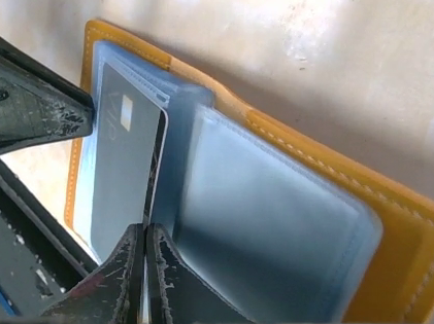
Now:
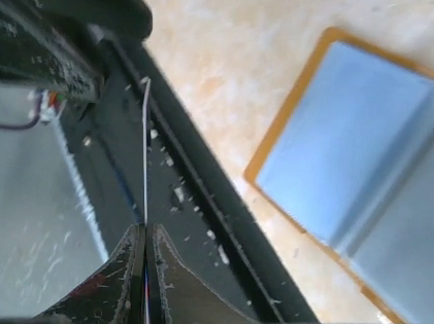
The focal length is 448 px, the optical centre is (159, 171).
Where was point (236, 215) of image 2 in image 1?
hidden
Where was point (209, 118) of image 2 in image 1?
[36, 174]
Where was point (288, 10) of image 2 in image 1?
[57, 13]
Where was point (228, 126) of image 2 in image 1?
[55, 177]
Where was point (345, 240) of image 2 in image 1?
hidden
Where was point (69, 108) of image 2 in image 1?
out of view
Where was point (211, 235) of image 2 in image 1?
hidden
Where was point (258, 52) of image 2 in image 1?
hidden
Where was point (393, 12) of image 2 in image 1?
out of view
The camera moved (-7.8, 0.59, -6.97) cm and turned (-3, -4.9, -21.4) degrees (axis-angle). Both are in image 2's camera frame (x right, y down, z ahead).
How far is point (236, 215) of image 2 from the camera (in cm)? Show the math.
Match in image 1: hidden, so can't triangulate
Estimated depth ≈ 30.7 cm
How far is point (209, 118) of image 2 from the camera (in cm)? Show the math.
Match in image 1: (36, 174)
Lens distortion: small
With the camera's turn undone = (36, 174) rotated by (3, 4.9, 21.4) degrees = (87, 114)
Disparity in x = 87 - 209 = -122 px
Pixels from centre = 87 - 159 = -72 px
Depth = (focal length × move right - pixels from centre × move ahead) / disparity = (448 × (-7.8) - (-72) × (-6.97)) / (-122) = (-3494.4 - 501.84) / (-122) = -3996.24 / (-122) = 32.8 cm
